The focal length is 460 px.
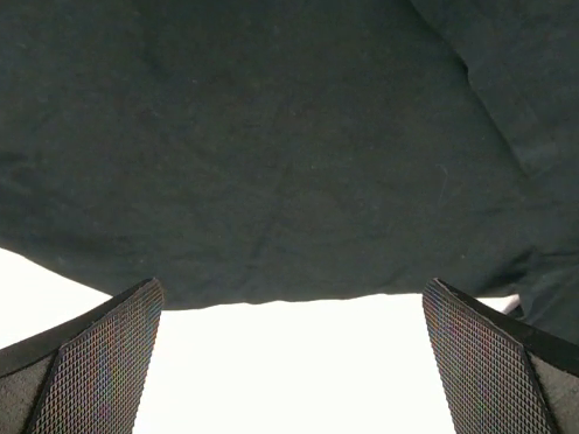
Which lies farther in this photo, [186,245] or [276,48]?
[186,245]

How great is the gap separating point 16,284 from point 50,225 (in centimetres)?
7.6

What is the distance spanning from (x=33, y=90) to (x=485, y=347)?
0.289 meters

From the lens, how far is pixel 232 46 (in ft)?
0.886

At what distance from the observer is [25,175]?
304 mm

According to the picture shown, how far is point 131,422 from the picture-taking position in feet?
0.413

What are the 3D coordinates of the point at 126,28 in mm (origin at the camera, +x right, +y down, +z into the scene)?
(-92, -107, 266)

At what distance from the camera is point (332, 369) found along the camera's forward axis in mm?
390

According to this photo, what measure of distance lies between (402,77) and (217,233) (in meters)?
0.160

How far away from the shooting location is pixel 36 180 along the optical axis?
12.03 inches

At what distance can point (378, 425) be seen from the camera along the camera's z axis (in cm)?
42.1

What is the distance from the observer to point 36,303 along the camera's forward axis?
0.361m

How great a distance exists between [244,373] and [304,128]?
222mm

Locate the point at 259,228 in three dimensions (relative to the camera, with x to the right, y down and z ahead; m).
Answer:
(-0.021, 0.008, 0.324)

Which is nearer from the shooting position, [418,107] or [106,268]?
[418,107]

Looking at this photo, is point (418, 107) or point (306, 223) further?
point (306, 223)

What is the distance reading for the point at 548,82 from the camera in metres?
0.273

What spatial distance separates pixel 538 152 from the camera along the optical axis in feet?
0.956

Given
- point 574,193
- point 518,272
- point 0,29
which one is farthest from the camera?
point 518,272

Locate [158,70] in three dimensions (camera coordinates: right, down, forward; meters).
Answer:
(-0.078, -0.087, 0.277)

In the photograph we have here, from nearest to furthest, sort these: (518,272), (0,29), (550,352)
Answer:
(550,352)
(0,29)
(518,272)

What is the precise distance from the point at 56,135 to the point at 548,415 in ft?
0.995

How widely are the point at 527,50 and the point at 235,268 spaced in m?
0.235
